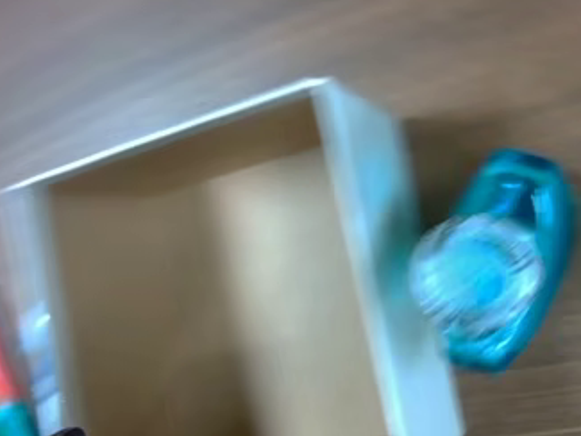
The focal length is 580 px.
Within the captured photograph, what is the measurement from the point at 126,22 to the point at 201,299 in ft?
0.654

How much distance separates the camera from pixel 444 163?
0.322 metres

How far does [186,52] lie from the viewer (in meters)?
0.406

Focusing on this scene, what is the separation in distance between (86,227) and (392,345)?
204 millimetres

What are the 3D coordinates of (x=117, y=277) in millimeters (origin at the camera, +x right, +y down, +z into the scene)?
(-102, 37, 370)

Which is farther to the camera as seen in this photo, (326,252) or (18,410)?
(18,410)

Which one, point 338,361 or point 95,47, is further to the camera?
point 95,47

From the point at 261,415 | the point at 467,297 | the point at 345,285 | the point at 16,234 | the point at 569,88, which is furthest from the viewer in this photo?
the point at 16,234

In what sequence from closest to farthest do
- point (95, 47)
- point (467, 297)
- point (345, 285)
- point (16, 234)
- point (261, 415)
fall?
point (467, 297) → point (345, 285) → point (261, 415) → point (95, 47) → point (16, 234)

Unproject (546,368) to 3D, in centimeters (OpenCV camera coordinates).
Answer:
(13.8, 8.2, 29.3)

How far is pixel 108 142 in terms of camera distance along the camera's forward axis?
1.432ft

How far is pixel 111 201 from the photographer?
0.382 m

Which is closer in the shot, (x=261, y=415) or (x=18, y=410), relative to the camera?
(x=261, y=415)

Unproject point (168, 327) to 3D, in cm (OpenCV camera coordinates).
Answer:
(-7.8, 7.3, 40.0)

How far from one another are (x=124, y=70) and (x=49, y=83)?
69 mm

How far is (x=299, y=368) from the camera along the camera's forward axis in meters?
0.363

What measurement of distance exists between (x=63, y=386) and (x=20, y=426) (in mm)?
175

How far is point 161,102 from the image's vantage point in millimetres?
415

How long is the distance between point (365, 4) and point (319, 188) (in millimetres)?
112

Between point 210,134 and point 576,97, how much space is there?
18.9cm

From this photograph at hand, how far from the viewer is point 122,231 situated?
1.261ft

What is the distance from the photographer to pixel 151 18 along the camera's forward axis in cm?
42.1

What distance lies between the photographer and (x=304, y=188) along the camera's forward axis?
1.187ft
